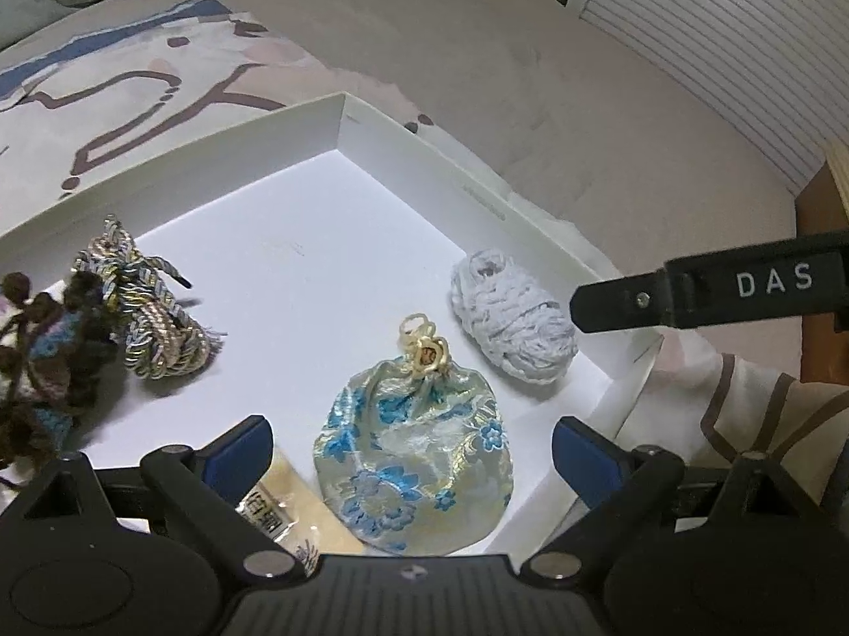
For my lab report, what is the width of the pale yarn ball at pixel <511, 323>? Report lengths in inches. The pale yarn ball at pixel <511, 323>: about 1.8 in.
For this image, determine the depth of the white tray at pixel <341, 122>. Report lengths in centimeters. About 33.6 cm from the camera.
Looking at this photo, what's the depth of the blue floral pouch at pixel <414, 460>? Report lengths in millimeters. 193 mm.
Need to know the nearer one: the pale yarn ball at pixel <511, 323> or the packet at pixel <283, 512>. The packet is closer to the camera.
